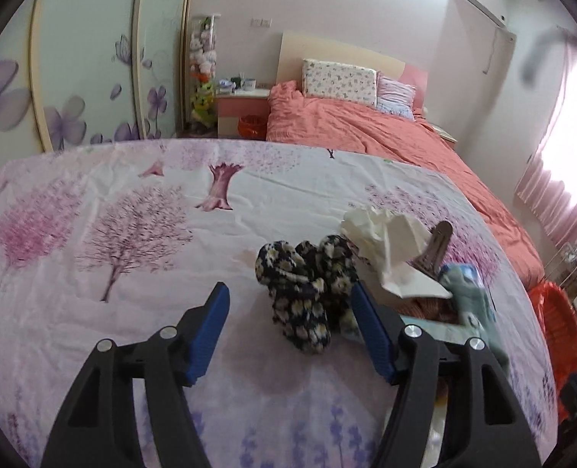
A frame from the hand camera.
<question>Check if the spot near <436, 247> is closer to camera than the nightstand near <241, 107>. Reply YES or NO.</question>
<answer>YES</answer>
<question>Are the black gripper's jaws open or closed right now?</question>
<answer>They are open.</answer>
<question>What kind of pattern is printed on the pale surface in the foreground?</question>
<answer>It has purple and pinkish trees and leafy shapes printed on it.</answer>
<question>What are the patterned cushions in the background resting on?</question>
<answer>The coral-coloured bed</answer>
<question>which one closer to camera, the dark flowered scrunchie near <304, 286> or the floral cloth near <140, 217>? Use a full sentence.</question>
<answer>Of the dark flowered scrunchie near <304, 286> and the floral cloth near <140, 217>, the lower depth value goes to the dark flowered scrunchie.</answer>
